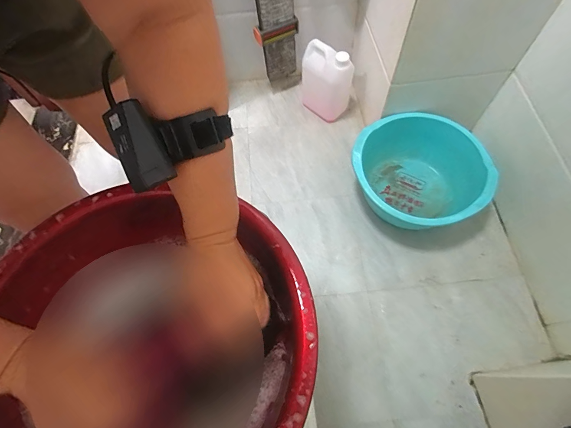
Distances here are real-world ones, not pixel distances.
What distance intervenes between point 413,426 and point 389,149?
750 millimetres

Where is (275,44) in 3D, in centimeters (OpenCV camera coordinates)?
(-3.1, -51.7, 101.1)

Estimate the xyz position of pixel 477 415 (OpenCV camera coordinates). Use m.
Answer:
(0.434, 0.457, 0.752)

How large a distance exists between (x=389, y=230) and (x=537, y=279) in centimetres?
37.2

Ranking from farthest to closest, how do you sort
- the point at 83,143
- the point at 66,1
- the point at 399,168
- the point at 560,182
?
the point at 83,143
the point at 399,168
the point at 560,182
the point at 66,1

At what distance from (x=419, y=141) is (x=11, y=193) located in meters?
0.965

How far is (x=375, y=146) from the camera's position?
107.0cm

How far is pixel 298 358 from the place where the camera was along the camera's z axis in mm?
321

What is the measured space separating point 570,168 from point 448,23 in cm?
40.8

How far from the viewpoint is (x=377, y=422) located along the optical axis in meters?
0.757

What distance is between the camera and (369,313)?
0.880 metres

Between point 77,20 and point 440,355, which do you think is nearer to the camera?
point 77,20

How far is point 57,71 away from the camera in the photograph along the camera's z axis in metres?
0.436

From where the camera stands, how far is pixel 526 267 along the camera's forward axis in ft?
2.833

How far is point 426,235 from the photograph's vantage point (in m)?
0.939

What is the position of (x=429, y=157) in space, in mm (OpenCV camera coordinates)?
(427, -167, 983)

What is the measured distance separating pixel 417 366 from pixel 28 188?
2.860 feet

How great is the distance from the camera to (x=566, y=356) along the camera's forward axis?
2.489 ft

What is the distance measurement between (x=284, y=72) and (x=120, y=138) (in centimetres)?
95.2

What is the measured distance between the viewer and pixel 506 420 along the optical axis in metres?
0.725

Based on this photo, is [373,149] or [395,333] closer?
[395,333]

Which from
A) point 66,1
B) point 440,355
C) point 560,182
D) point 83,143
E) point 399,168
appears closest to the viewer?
point 66,1

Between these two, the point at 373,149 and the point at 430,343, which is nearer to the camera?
the point at 430,343
